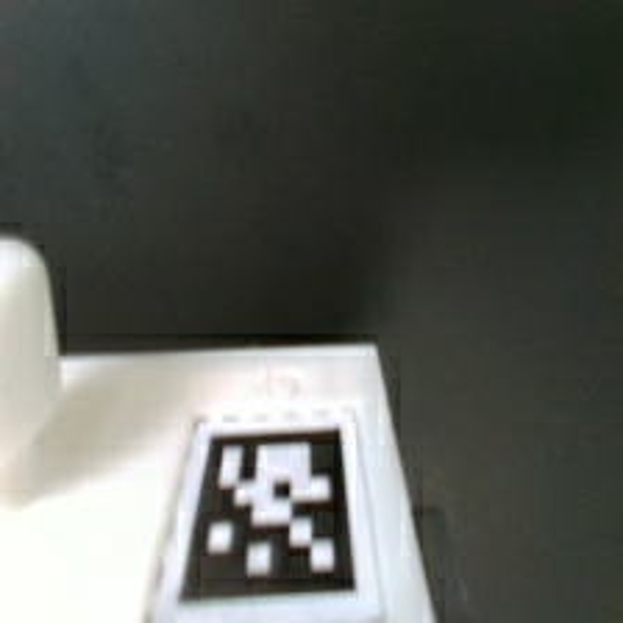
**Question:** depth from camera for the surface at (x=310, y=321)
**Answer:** roughly 106 mm

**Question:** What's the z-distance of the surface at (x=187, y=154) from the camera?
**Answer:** roughly 99 mm

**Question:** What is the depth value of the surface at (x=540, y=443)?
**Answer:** roughly 113 mm

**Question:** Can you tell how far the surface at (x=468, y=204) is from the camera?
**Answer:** roughly 102 mm

